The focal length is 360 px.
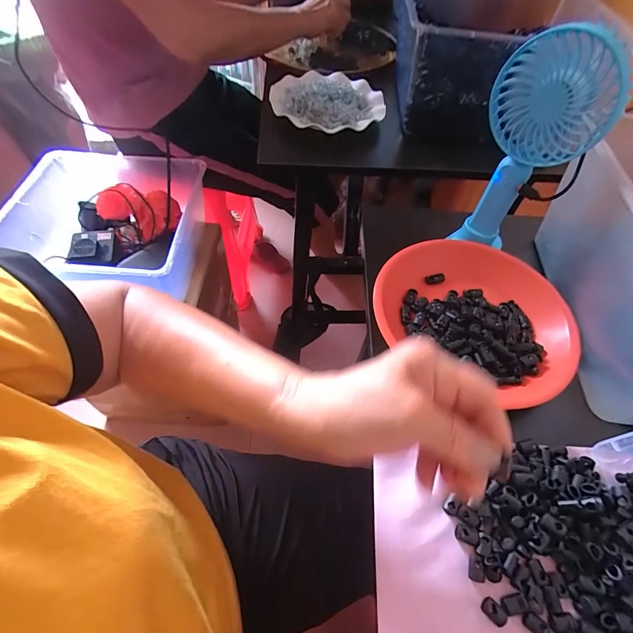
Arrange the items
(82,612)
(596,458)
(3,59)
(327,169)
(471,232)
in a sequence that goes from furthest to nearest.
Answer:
(3,59)
(327,169)
(471,232)
(596,458)
(82,612)

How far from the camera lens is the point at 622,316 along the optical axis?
0.299 metres

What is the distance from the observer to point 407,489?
28.1 cm

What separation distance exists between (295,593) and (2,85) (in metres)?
1.332

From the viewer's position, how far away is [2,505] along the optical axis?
156 mm

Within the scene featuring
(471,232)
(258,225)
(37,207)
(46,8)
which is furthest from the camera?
(258,225)

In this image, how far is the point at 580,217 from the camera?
1.233 feet

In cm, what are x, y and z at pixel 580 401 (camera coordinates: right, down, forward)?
(24.9, 8.0, 34.2)

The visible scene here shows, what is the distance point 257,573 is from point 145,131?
0.832m

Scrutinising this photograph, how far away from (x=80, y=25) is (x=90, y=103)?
12.2 centimetres

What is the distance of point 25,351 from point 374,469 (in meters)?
0.248

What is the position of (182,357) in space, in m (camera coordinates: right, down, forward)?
(-0.102, 0.031, 0.276)

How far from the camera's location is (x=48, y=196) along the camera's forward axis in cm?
72.1

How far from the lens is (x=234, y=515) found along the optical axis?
15.78 inches

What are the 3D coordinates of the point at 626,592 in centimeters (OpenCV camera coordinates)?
(20.4, 18.1, 23.8)

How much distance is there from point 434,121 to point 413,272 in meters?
0.315

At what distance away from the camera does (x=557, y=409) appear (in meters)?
0.351

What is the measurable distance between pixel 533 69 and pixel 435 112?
26.5 cm

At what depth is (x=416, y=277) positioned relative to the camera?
1.328 ft

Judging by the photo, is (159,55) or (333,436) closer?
(333,436)

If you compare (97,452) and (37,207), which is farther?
(37,207)

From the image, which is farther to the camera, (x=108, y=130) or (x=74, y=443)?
(x=108, y=130)

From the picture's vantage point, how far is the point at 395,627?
236mm
